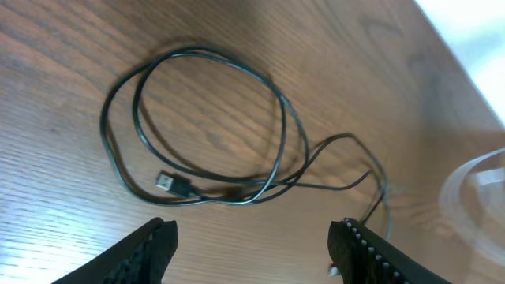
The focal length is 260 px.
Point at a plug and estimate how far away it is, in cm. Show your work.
Location: (176, 184)
Endpoints: (158, 178), (194, 192)
Span in pixels = sqrt((194 - 158)**2 + (192 - 178)**2) = 39 px
Physical span ~ 3.8 cm
Depth = focal length * physical span / span in pixels = 260 * 3.8 / 39 = 25.3 cm
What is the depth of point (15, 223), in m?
0.193
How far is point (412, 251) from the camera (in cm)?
52.5
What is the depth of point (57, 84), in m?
0.195
